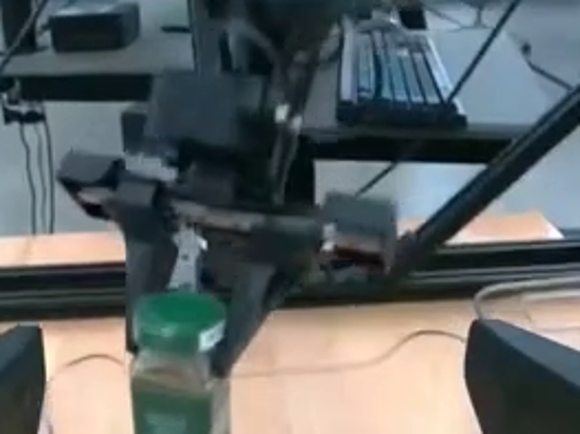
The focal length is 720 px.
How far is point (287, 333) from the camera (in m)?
0.617
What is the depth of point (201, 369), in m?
0.329
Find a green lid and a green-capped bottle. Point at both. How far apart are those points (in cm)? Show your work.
Green lid: at (181, 316), depth ≈ 33.5 cm
Green-capped bottle: at (175, 388), depth ≈ 33.4 cm
Difference in the image plane ≈ 3.4 cm
Depth difference = 33.5 − 33.4 = 0.1 cm
Total distance = √(difference in the image plane² + depth difference²) = √(3.4² + 0.1²) = 3.4 cm
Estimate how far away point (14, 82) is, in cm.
103.1
